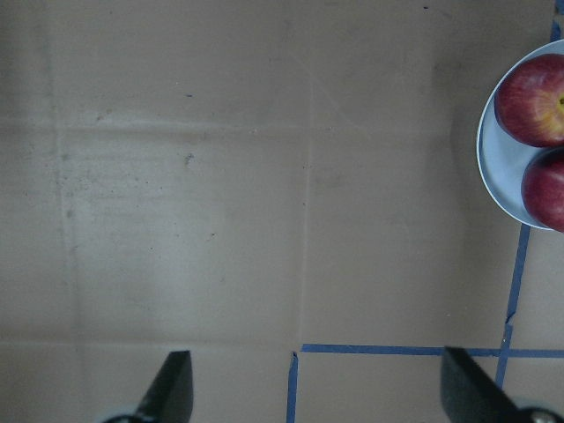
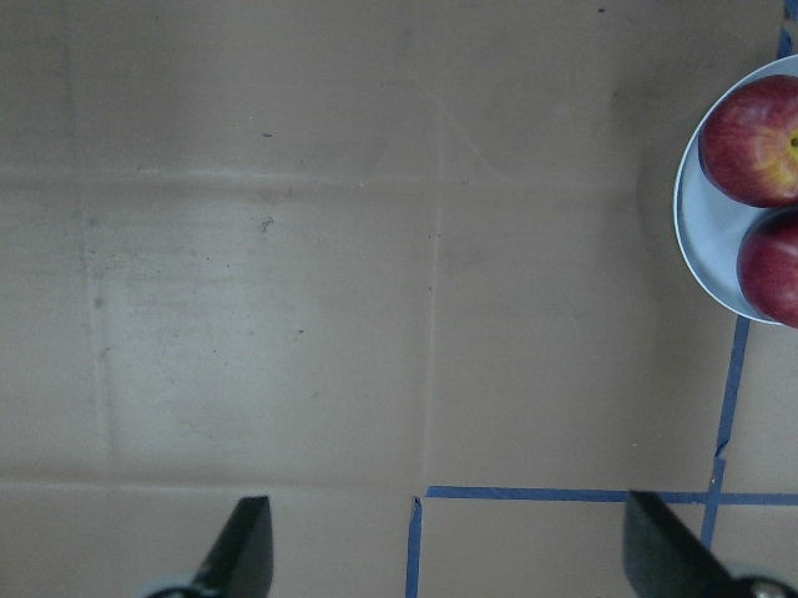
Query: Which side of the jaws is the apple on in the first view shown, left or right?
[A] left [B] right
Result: B
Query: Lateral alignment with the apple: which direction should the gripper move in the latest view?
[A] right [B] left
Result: A
